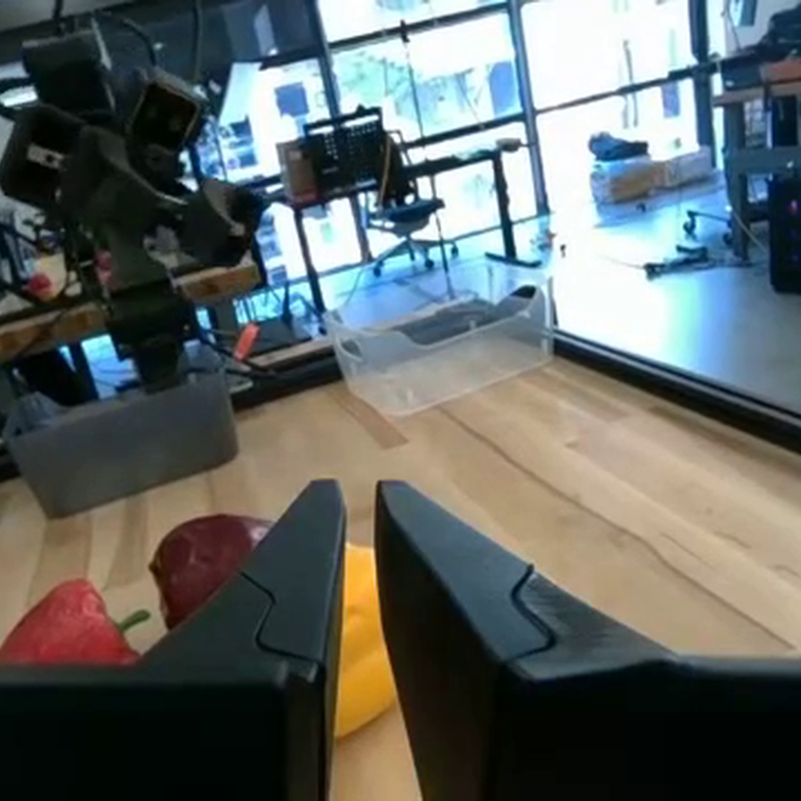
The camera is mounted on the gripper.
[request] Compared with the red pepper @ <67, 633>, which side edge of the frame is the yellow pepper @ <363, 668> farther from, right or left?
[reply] left
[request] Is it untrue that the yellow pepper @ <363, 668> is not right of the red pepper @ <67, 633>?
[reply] yes
